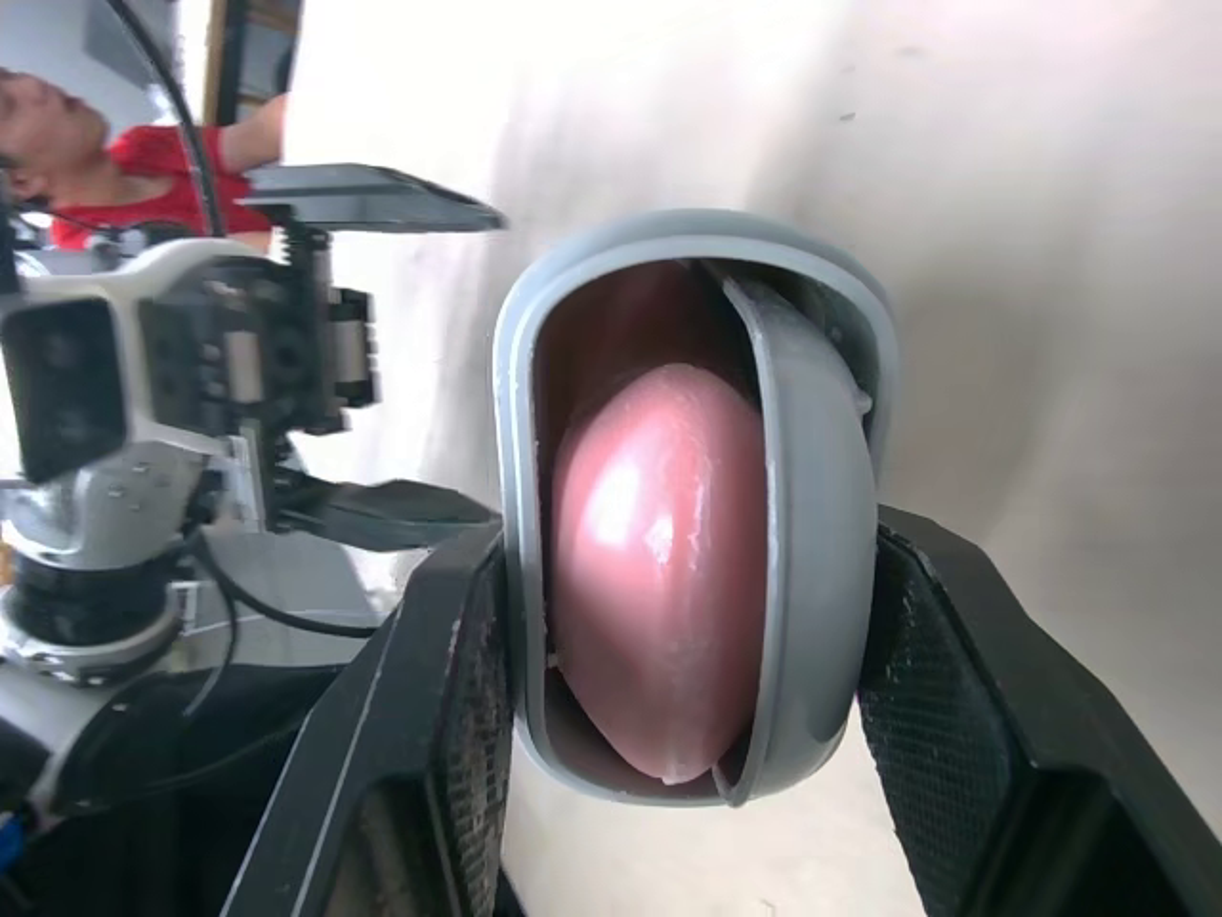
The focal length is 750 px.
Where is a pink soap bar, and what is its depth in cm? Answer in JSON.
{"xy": [659, 556], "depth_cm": 6.6}
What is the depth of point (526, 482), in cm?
7.6
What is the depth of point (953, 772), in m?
0.066
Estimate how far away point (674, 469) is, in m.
0.067
